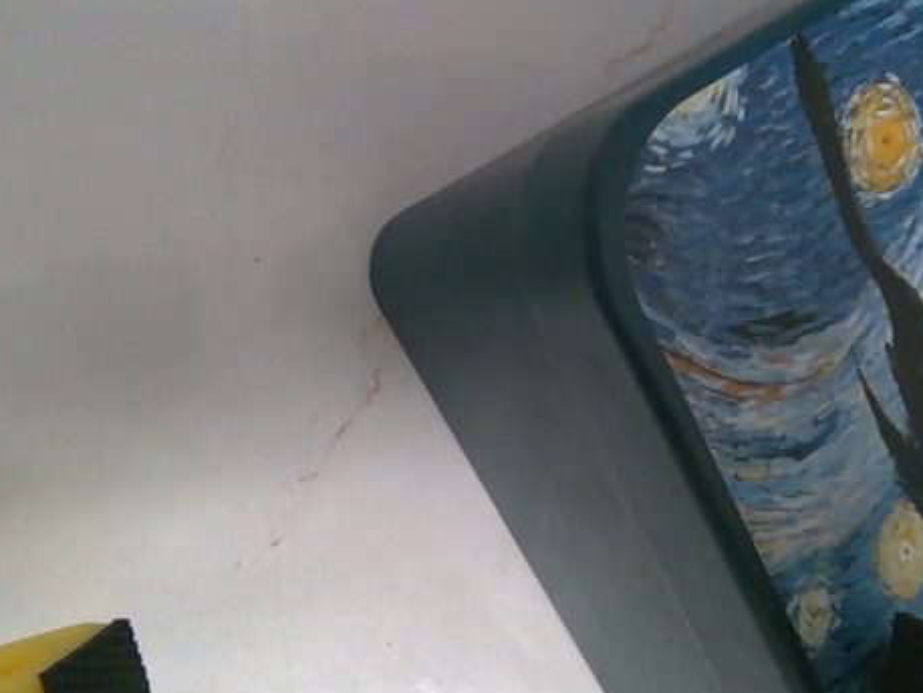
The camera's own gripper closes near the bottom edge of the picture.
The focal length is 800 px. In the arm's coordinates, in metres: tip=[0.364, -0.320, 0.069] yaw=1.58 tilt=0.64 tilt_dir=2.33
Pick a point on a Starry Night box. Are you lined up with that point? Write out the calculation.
Starry Night box: pixel (819, 391)
Going straight down, the gripper lands at: (369, 559)
Gap right in the picture ≈ 0.024 m
Gap up in the picture ≈ 0.032 m
Picture right, in the arm's axes = (cos(yaw), sin(yaw)) = (cos(1.58), sin(1.58)) = (-0.009, 1.000)
Picture up, in the arm's axes = (-sin(yaw), cos(yaw)) = (-1.000, -0.009)
Move = gap right × picture right + gap up × picture up = 0.024 × (-0.009, 1.000) + 0.032 × (-1.000, -0.009) = (-0.032, 0.024) m
New position = tip + move = (0.364, -0.320) + (-0.032, 0.024) = (0.332, -0.296) m
Length of the move = √((-0.032)² + 0.024²) = 0.040 m
Lined up (within 0.02 m)? 0.040 ≥ 0.02, so no
